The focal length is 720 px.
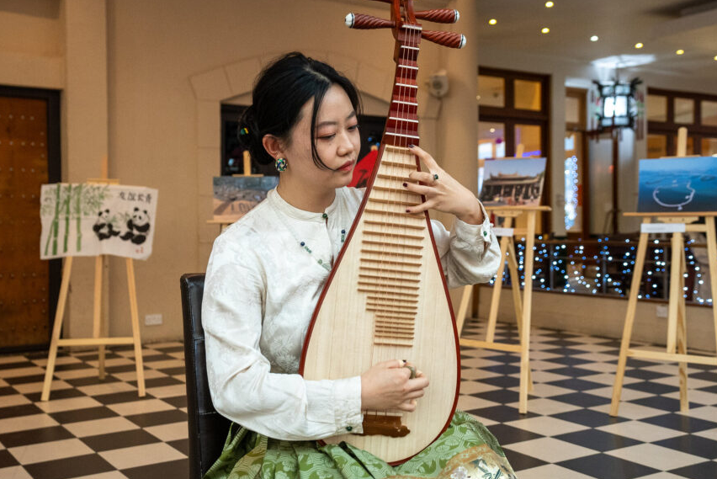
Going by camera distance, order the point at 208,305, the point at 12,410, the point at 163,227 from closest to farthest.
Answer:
the point at 208,305 → the point at 12,410 → the point at 163,227

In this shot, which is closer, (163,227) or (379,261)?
(379,261)

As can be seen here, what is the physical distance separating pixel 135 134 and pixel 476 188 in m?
3.65

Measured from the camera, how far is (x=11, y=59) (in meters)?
5.51

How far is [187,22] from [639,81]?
689 centimetres

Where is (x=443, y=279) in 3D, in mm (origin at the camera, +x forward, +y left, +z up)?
(1294, -152, -70)

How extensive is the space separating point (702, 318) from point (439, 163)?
2.81 meters

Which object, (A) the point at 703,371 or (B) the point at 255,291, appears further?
(A) the point at 703,371

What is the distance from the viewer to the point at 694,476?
9.85ft

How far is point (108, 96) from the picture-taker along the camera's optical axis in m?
5.89

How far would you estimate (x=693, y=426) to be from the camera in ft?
12.4

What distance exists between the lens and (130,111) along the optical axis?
237 inches

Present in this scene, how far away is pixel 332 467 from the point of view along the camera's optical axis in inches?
48.8

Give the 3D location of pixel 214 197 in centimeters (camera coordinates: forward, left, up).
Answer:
(511, 102, 30)

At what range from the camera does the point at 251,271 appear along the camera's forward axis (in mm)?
1266

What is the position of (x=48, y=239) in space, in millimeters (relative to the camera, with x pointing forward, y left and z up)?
(4306, 1861, 0)

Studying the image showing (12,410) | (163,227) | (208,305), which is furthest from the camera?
(163,227)

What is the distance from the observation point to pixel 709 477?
2982 millimetres

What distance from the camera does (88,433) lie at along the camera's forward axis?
11.7 feet

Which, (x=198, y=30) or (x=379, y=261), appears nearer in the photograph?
(x=379, y=261)

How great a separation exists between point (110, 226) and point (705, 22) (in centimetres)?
695

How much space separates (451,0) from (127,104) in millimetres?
3524

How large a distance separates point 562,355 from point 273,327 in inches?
192
